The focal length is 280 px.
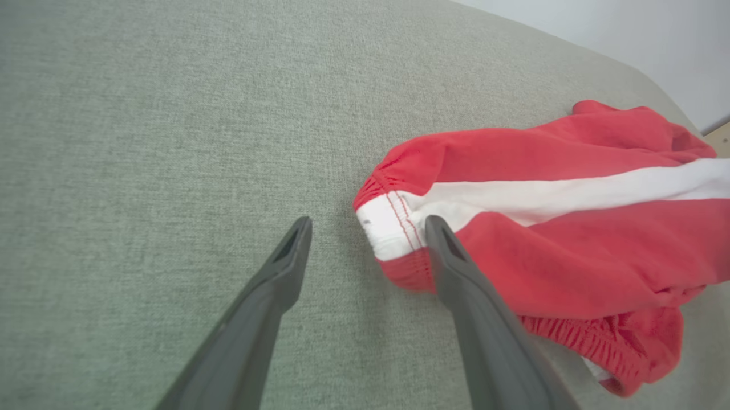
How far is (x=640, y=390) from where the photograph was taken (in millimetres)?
164

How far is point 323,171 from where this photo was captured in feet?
0.480

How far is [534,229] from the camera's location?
0.481 feet

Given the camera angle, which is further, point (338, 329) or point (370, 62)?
point (370, 62)

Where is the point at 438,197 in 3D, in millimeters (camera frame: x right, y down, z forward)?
(33, -9, 125)

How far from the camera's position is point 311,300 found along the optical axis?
12.3 cm

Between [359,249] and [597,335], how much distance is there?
0.132m

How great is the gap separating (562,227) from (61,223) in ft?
0.774

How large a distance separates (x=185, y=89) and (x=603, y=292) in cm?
23.0

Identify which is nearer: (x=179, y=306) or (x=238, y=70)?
(x=179, y=306)

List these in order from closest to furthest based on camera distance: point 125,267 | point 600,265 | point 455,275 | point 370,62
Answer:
point 455,275, point 125,267, point 600,265, point 370,62

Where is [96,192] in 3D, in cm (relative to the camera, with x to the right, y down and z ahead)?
(-11.4, -1.0, 11.1)

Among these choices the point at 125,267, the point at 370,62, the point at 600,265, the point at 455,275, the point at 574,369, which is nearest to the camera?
the point at 455,275

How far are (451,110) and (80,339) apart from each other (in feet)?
0.767

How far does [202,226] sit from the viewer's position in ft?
0.391

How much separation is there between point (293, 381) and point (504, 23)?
44.6cm

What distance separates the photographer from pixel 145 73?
0.459 feet

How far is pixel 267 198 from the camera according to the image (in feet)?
0.433

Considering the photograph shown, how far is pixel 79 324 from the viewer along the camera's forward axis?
95 mm

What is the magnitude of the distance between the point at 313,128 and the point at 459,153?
8.1 centimetres

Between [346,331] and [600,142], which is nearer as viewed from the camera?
[346,331]

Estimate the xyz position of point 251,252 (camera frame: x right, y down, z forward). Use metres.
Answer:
(-0.051, 0.016, 0.122)

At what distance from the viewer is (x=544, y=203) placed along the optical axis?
0.144 metres
